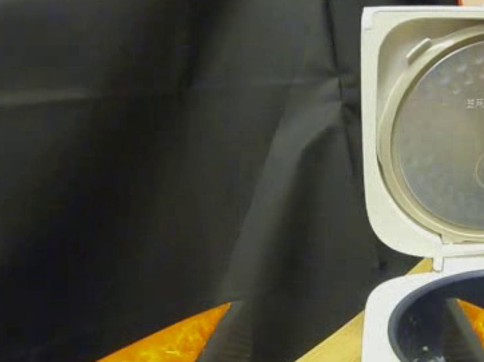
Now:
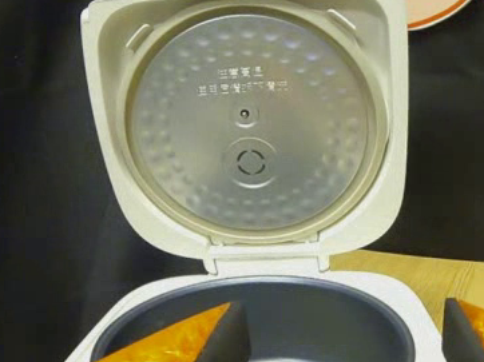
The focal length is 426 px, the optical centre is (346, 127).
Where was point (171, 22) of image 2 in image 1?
[449, 39]
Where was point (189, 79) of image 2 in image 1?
[460, 92]
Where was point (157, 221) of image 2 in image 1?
[398, 222]
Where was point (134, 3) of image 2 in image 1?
[416, 17]
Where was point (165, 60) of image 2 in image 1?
[439, 74]
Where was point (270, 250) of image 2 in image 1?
out of view
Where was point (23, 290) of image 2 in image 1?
[153, 293]
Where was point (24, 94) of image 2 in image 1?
[174, 92]
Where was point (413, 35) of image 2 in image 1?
out of view
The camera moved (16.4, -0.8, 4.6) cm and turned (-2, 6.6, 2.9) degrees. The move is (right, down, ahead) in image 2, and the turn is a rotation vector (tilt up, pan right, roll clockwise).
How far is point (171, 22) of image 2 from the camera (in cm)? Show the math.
Match in image 1: (449, 39)
Lens distortion: too large to triangulate
Estimated depth ≈ 27.6 cm
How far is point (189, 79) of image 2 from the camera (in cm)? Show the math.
Match in image 1: (460, 92)
Lens distortion: too large to triangulate
Estimated depth ≈ 29.3 cm
